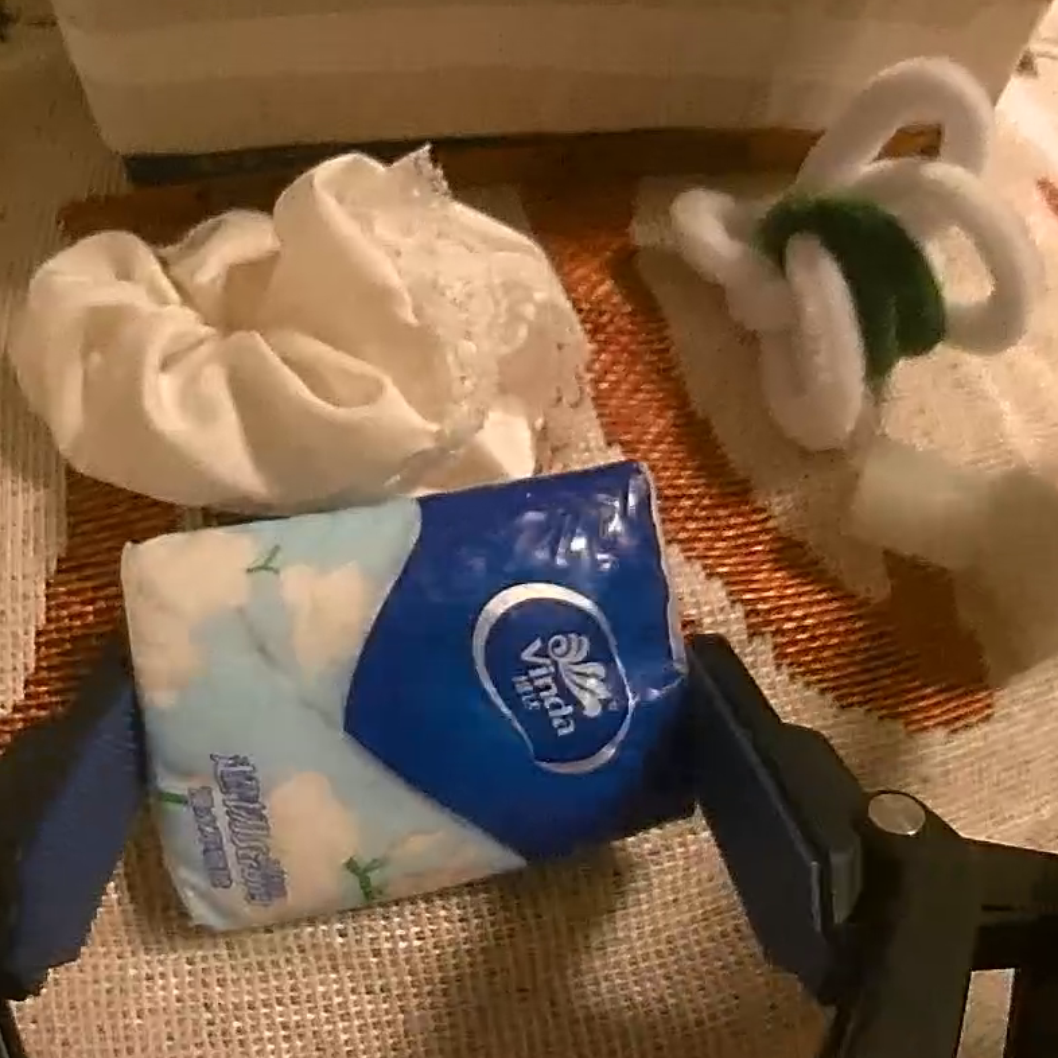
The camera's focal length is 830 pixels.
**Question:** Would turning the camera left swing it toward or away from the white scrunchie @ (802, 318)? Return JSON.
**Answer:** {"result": "away from"}

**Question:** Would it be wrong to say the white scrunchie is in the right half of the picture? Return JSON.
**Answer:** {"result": "no"}

